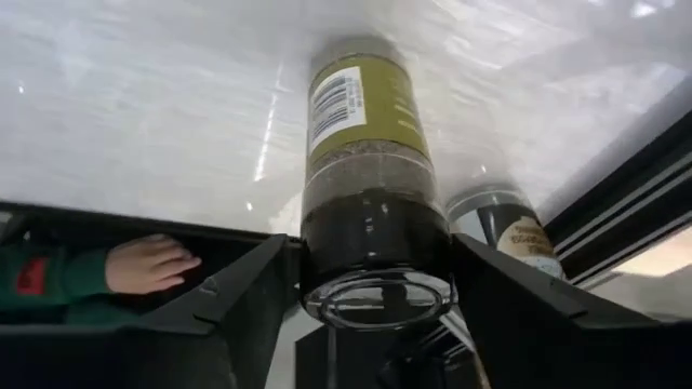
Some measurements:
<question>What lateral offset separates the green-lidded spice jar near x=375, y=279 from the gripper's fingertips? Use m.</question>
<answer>left by 0.003</answer>
